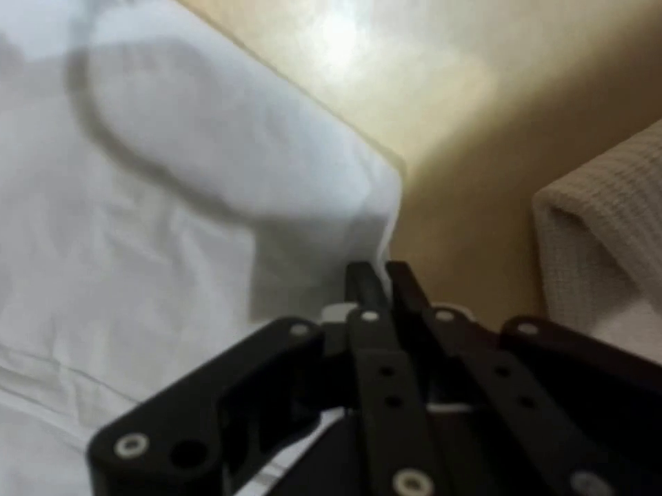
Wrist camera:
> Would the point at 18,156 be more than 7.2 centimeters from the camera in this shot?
yes
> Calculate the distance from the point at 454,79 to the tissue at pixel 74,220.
13.5 centimeters
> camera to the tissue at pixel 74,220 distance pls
14.1 centimeters
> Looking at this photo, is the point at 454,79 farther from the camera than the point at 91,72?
yes
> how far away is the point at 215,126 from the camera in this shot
15.4 centimeters
